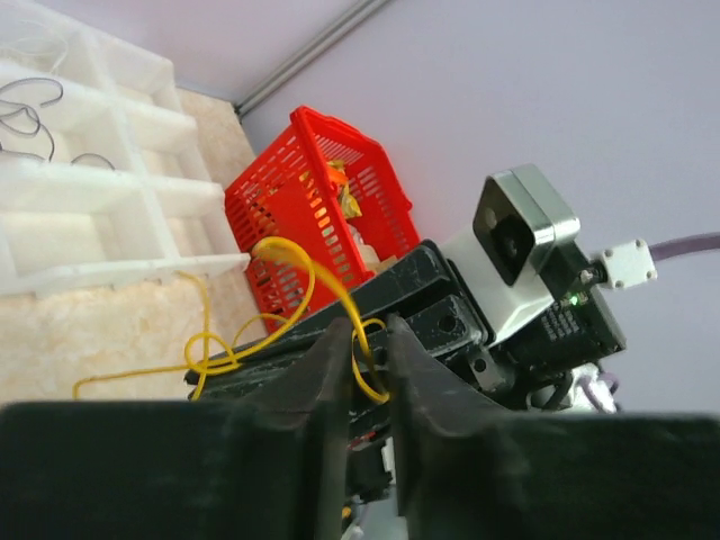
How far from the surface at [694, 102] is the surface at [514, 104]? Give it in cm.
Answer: Roughly 28.5 centimeters in a straight line.
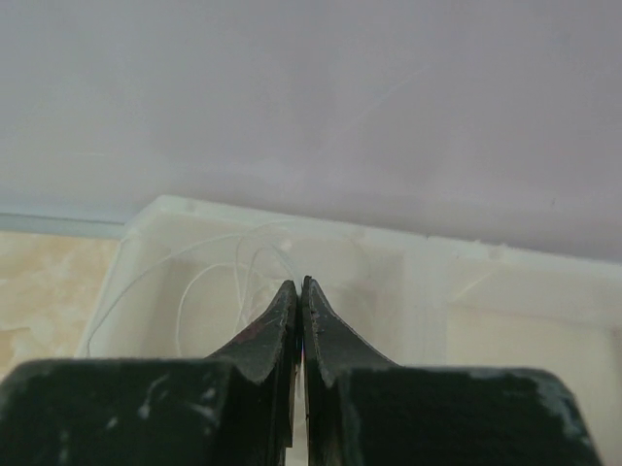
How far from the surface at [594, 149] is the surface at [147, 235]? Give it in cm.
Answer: Roughly 24.1 centimeters in a straight line.
